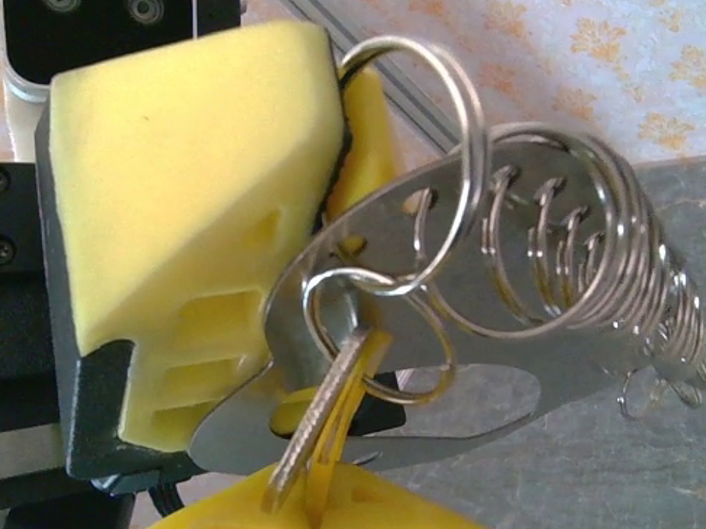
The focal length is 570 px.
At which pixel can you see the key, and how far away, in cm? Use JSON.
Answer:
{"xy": [324, 407], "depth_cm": 7.3}

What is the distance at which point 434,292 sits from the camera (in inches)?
2.89

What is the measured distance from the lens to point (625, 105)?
23.44 inches

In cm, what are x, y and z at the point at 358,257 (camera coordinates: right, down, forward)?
(0.1, -0.1, 6.3)

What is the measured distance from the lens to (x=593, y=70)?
1.903ft

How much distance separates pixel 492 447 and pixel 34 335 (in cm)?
51.4

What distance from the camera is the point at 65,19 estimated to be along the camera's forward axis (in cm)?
12.2

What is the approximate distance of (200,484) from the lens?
0.729m

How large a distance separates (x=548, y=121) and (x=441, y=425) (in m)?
0.377

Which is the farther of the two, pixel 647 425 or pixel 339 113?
pixel 647 425

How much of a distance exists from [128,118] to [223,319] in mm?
25

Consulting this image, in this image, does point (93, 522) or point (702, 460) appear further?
point (702, 460)

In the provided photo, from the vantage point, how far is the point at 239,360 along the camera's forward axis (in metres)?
0.074

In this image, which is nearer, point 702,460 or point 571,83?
point 702,460

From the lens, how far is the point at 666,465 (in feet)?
1.373

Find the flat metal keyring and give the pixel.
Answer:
[477,386]

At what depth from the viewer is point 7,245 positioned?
107 mm

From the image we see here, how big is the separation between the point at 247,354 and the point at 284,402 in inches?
0.70

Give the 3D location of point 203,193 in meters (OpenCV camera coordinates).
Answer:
(-0.014, -0.007, 0.054)
